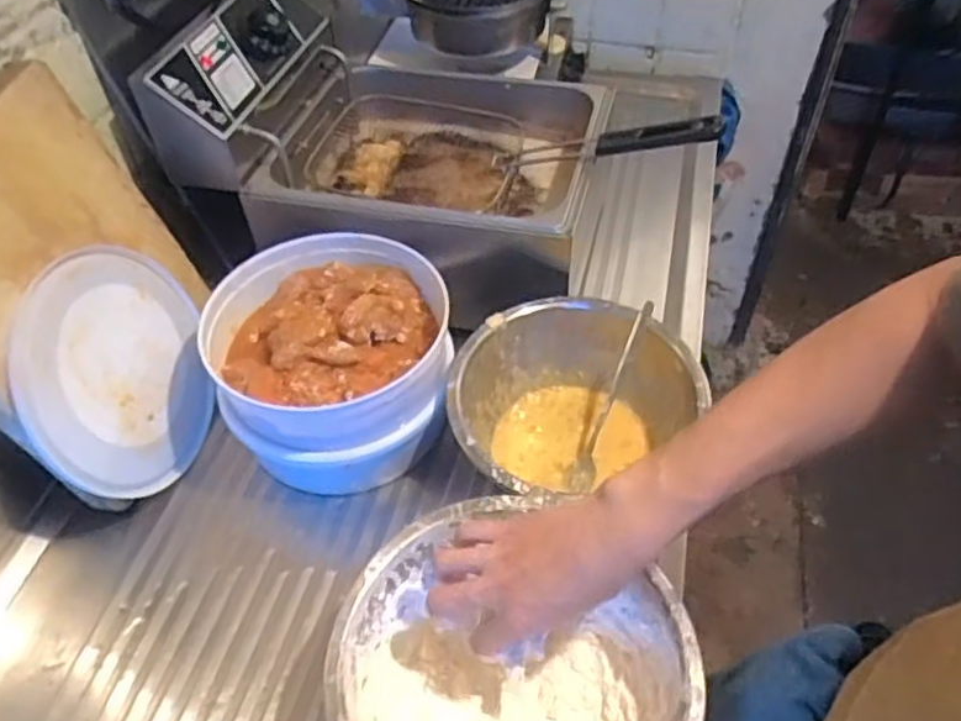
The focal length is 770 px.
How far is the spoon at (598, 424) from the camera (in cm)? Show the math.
Edges: (644, 304), (576, 493)
True size parallel to the image plane ≈ 18.1 cm
Size in pixels = √((644 - 576)² + (493 - 304)²) = 201 px
Depth = focal length · true size / size in pixels = 770 · 18.1 / 201 = 69.3 cm
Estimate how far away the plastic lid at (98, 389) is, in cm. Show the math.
Edges: (109, 246), (109, 500)
True size parallel to the image plane ≈ 21.4 cm
Size in pixels = 500 - 246 = 254 px
Depth = focal length · true size / size in pixels = 770 · 21.4 / 254 = 64.9 cm
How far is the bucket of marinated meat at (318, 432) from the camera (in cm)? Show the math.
Edges: (324, 232), (326, 497)
True size parallel to the image plane ≈ 24.0 cm
Size in pixels = √((326 - 324)² + (497 - 232)²) = 265 px
Depth = focal length · true size / size in pixels = 770 · 24.0 / 265 = 69.7 cm
